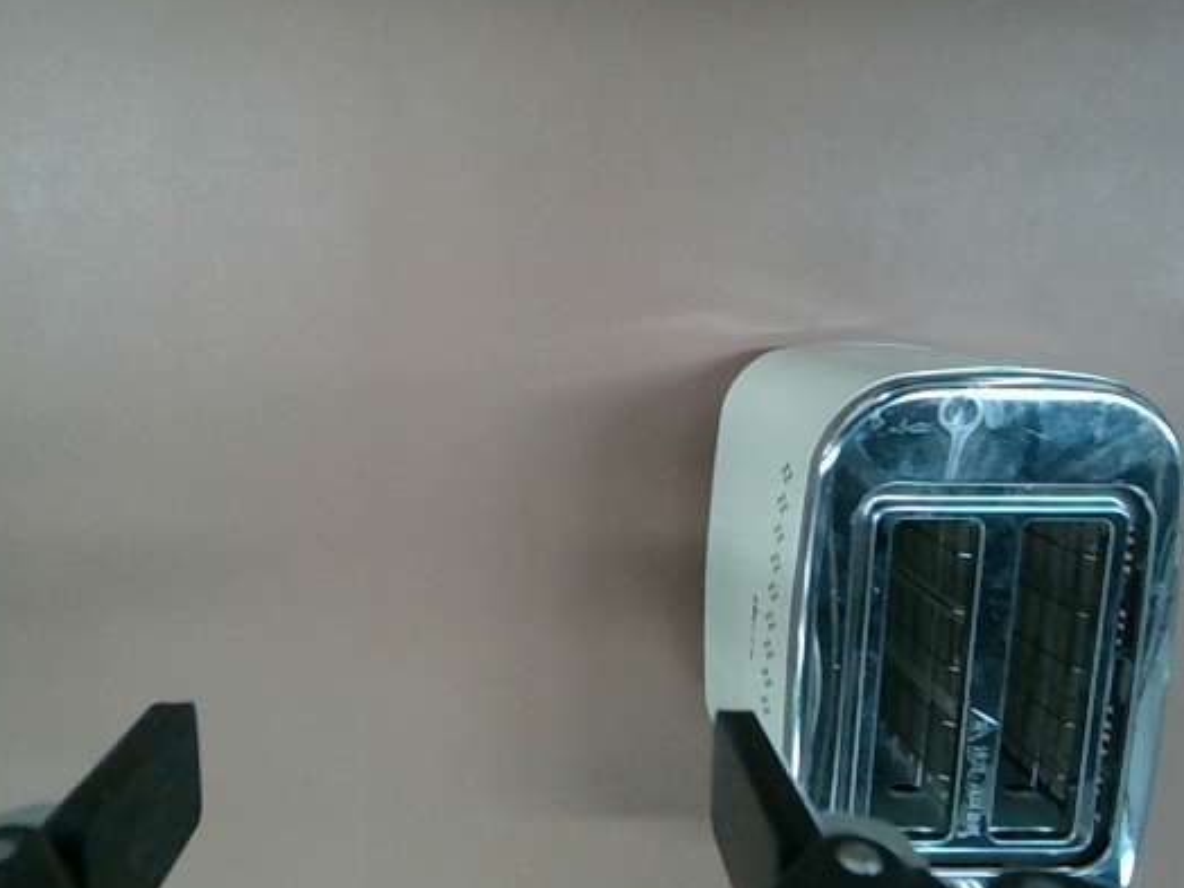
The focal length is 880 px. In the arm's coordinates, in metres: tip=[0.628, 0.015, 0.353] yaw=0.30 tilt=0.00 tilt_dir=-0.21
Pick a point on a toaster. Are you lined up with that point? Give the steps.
Toaster: at (945, 541)
Spot straight below the gripper: (494, 441)
Offset right in the image ≈ 0.188 m
Offset up in the image ≈ -0.021 m
Image right, in the arm's axes = (cos(yaw), sin(yaw)) = (cos(0.30), sin(0.30)) = (0.955, 0.296)
Image up, in the arm's axes = (-sin(yaw), cos(yaw)) = (-0.296, 0.955)
Move = offset right × image right + offset up × image up = 0.188 × (0.955, 0.296) + (-0.021) × (-0.296, 0.955) = (0.186, 0.036) m
Target = tip + move = (0.628, 0.015) + (0.186, 0.036) = (0.814, 0.051) m
Distance to move = √(0.186² + 0.036²) = 0.189 m
Lined up (within 0.02 m)? 0.189 ≥ 0.02, so no
